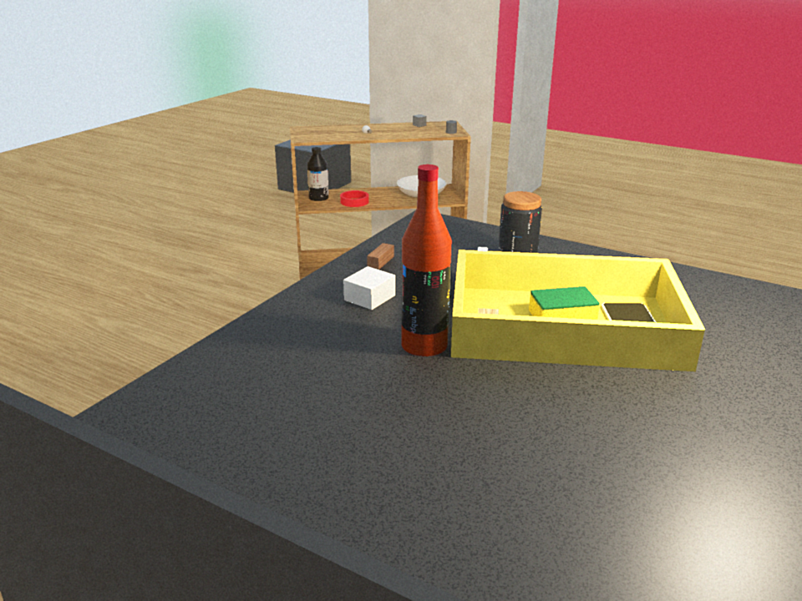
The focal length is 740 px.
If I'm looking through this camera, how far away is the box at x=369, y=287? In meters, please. 1.31 m
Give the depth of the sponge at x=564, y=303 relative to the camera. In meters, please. 1.26 m
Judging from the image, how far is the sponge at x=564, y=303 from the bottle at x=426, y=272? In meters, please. 0.28 m
